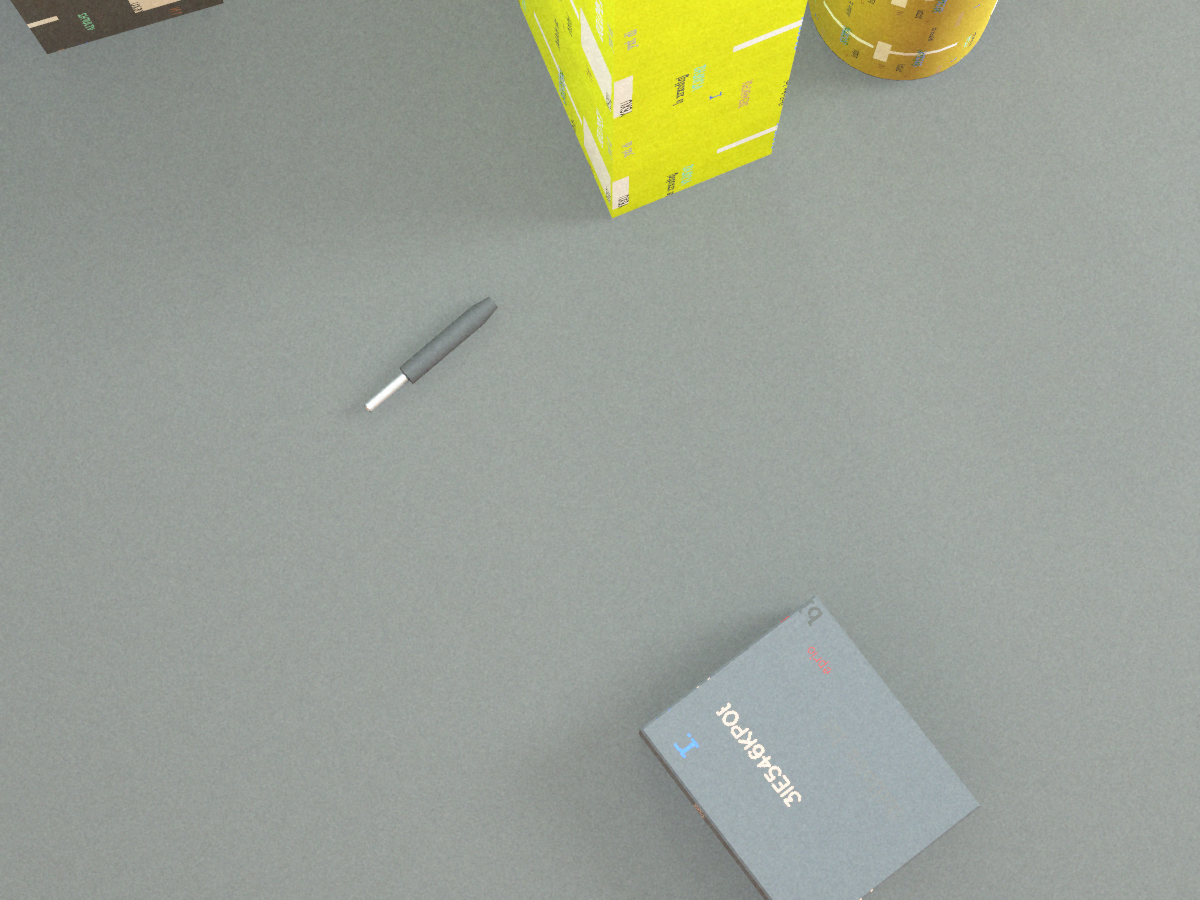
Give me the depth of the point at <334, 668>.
Around 79.6 cm
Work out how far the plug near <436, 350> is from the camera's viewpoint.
Around 80.7 cm
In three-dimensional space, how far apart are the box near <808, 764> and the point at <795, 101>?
Around 23.8 cm
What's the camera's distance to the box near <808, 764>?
Around 76.1 cm
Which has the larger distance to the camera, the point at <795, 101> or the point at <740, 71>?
The point at <795, 101>
